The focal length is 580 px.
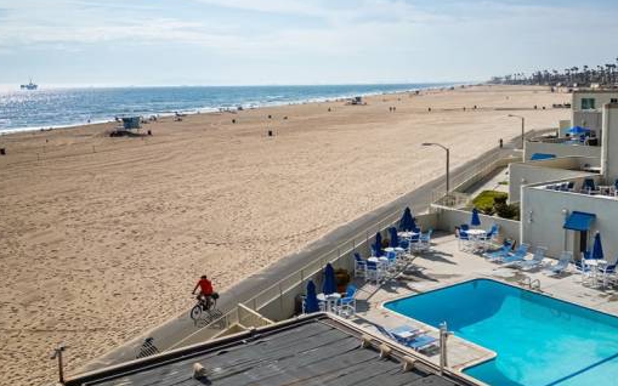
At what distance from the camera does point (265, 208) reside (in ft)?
127

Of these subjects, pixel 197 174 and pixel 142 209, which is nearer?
pixel 142 209

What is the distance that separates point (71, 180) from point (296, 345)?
150 feet

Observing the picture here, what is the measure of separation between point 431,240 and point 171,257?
12917 millimetres

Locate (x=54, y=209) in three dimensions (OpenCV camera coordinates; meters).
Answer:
(-17.06, 1.07, 41.61)

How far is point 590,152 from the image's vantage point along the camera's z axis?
34.0 meters

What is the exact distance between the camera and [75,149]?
243ft

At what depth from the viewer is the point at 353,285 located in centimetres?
2395

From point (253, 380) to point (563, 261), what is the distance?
1742 cm

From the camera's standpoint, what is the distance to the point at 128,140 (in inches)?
3252

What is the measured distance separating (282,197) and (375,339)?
1208 inches

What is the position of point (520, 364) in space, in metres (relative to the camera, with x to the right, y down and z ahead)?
(6.29, 5.13, 16.86)

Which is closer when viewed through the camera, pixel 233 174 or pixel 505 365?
pixel 505 365

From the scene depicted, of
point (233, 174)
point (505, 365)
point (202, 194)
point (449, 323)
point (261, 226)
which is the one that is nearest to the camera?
point (505, 365)

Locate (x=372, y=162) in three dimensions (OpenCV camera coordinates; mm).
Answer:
(6058, -2946, 54884)

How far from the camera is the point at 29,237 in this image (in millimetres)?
35038

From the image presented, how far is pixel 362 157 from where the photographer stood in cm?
5833

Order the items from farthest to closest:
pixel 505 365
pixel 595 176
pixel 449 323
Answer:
pixel 595 176 → pixel 449 323 → pixel 505 365

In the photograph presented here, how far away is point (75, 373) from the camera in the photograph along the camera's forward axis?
18.8 m

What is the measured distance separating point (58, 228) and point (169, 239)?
26.6ft

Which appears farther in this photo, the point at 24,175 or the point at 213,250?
the point at 24,175

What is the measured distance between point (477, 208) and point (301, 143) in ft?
137

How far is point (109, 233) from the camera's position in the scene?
34.7 m
